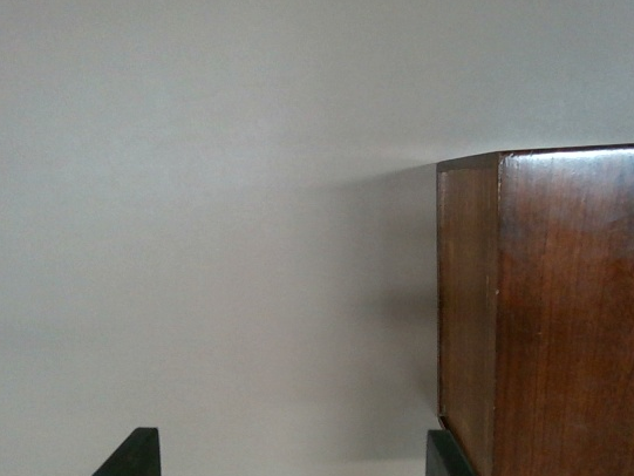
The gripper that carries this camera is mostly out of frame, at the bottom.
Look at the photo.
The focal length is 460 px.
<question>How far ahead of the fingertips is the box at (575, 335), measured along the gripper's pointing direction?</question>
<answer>0.222 m ahead.</answer>
